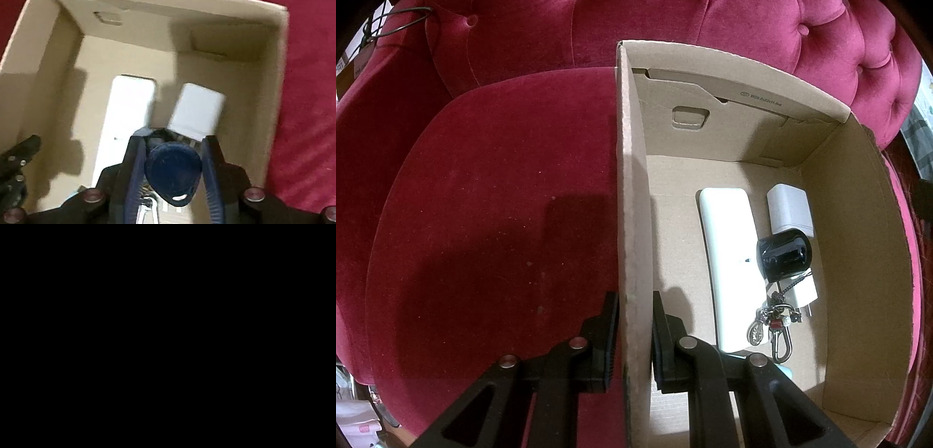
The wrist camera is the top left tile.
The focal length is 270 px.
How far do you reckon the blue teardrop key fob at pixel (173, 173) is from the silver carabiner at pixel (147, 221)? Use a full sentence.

In the real scene, the blue teardrop key fob at pixel (173, 173) and the silver carabiner at pixel (147, 221) are separated by 17.0 cm, point to point.

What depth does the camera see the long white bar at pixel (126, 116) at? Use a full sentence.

The scene depth at the long white bar at pixel (126, 116) is 26.2 cm.

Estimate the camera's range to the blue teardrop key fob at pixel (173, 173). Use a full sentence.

The distance between the lens and the blue teardrop key fob at pixel (173, 173) is 11.2 cm.

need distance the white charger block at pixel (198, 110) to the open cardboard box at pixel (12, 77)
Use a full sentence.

A straight line from the white charger block at pixel (198, 110) to the open cardboard box at pixel (12, 77) would be 16.9 cm long.

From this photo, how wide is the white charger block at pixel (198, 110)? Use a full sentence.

The estimated width of the white charger block at pixel (198, 110) is 4.2 cm.

